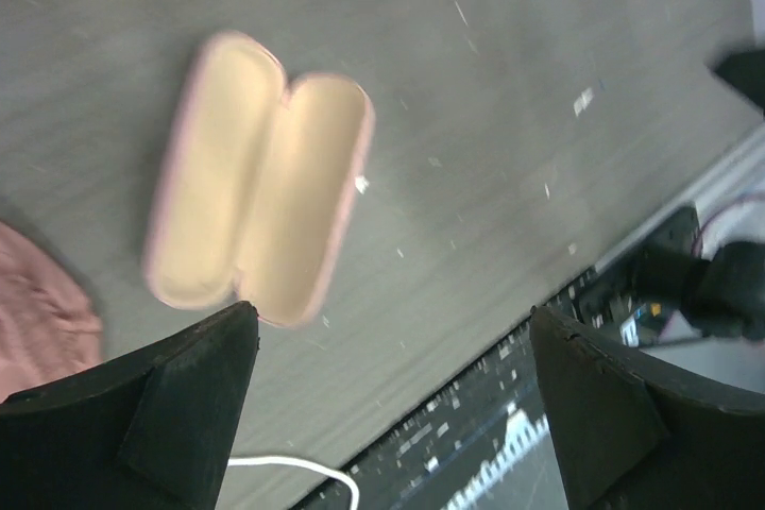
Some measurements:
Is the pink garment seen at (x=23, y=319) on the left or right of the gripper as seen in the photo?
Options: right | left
left
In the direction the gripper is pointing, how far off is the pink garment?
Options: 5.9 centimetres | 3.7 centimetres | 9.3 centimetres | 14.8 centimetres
3.7 centimetres
